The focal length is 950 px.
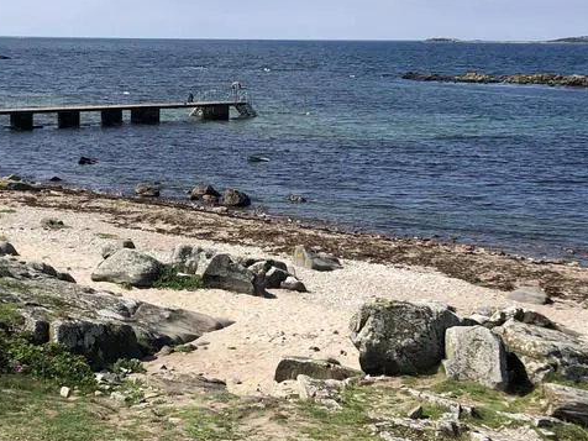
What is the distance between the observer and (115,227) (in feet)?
103

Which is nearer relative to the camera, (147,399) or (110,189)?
(147,399)

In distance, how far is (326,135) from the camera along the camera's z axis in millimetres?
66755

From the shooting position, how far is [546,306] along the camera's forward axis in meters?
23.8

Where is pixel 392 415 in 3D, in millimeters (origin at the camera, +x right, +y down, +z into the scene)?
(1266, 2570, 12745)

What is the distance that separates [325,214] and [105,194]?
9.97 metres

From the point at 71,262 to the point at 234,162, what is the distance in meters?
29.5

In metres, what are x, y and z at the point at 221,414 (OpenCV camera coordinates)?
(-0.96, 2.53, 12.38)

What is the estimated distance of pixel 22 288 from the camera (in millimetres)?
16722

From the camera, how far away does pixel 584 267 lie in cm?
3045

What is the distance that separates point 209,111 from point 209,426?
224ft

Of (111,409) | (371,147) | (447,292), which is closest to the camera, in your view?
(111,409)

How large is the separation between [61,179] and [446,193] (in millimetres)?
18592

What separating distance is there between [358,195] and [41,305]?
28597 millimetres

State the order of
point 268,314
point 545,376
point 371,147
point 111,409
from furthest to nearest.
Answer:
point 371,147 > point 268,314 > point 545,376 > point 111,409

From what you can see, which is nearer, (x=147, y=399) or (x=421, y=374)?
(x=147, y=399)

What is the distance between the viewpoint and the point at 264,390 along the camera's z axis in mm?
14823

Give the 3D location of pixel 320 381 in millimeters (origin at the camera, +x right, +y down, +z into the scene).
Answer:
(390, 2517, 15028)

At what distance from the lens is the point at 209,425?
38.9 ft

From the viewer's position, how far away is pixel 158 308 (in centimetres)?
1820

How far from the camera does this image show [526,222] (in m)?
38.0

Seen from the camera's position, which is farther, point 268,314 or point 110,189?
point 110,189

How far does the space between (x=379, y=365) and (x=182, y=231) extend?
17.1 meters
